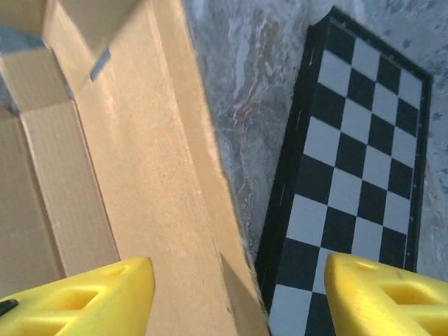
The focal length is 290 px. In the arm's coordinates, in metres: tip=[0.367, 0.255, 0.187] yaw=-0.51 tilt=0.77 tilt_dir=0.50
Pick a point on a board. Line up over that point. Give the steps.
Board: at (353, 182)
Spot straight below the gripper: (157, 241)
Error right in the picture ≈ 0.197 m
Error up in the picture ≈ 0.048 m
Picture right, in the arm's axes = (cos(yaw), sin(yaw)) = (cos(-0.51), sin(-0.51)) = (0.873, -0.488)
Picture up, in the arm's axes = (-sin(yaw), cos(yaw)) = (0.488, 0.873)
Move = error right × picture right + error up × picture up = 0.197 × (0.873, -0.488) + 0.048 × (0.488, 0.873) = (0.195, -0.054) m
Target = tip + move = (0.367, 0.255) + (0.195, -0.054) = (0.562, 0.201) m
Distance to move = √(0.195² + (-0.054)²) = 0.202 m
Lined up before the move (within 0.02 m)? 0.202 ≥ 0.02, so no
